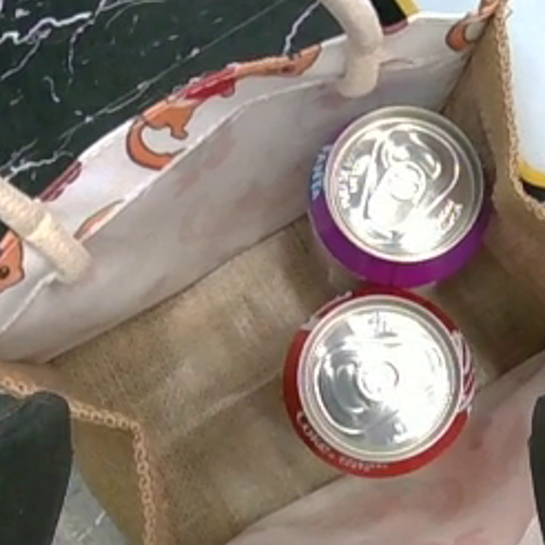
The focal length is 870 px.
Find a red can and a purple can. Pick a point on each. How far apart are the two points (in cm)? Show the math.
Red can: pixel (379, 379), depth ~ 28.3 cm
Purple can: pixel (399, 191), depth ~ 29.3 cm
Difference across the image ~ 6.3 cm
Depth difference = 29.3 - 28.3 = 1.0 cm
Total distance = sqrt(difference across the image**2 + depth difference**2) = sqrt(6.3**2 + 1.0**2) = 6.4 cm
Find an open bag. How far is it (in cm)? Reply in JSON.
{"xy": [193, 413], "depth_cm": 38.6}
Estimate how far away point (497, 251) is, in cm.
33.7
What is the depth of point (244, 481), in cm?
38.5
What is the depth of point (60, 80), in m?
0.406
